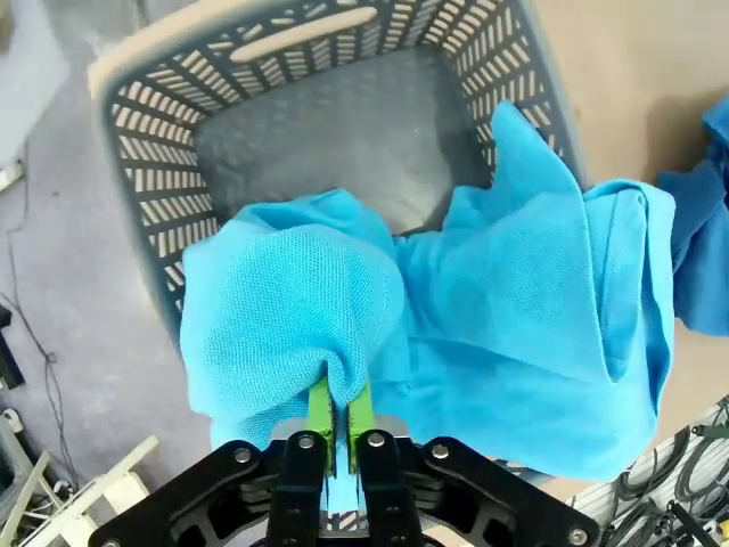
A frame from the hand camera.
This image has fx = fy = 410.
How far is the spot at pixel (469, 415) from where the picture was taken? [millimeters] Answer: 259 millimeters
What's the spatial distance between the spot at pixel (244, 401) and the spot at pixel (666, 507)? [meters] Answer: 0.959 meters
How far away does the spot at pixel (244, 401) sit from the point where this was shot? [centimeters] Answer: 12.7 centimeters
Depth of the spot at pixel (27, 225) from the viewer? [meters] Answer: 1.091 meters
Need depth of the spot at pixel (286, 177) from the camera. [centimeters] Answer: 28.9 centimeters
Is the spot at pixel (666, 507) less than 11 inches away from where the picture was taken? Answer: no
